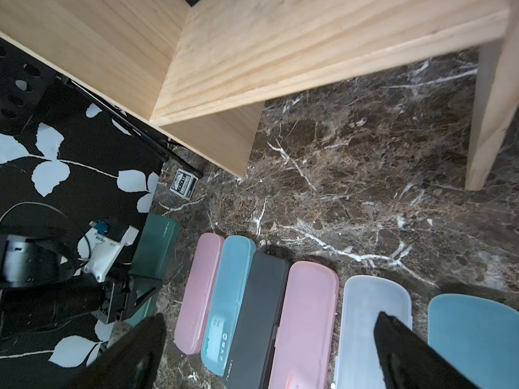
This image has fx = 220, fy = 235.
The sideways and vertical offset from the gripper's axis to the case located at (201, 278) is 138 mm to the left and 252 mm down.
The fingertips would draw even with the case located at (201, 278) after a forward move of 275 mm.
